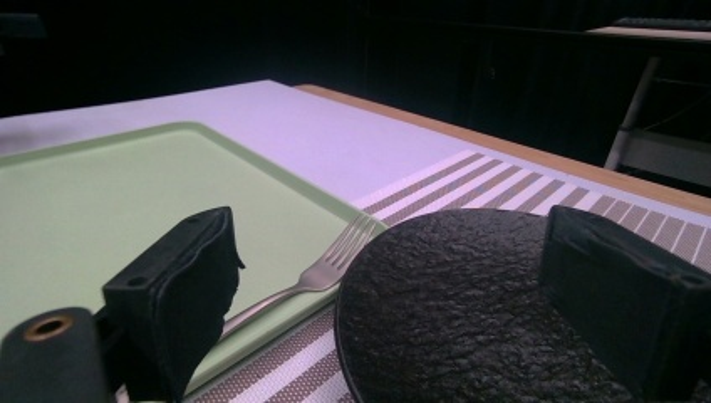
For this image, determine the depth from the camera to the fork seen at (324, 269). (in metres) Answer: Approx. 0.243m.
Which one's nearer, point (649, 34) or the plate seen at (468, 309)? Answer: The plate seen at (468, 309).
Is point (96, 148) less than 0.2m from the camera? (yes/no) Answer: No.
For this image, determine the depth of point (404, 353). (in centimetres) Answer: Approx. 17.4cm.
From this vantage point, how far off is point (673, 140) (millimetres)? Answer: Approx. 1281mm.
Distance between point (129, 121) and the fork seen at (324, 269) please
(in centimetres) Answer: Approx. 42.9cm.
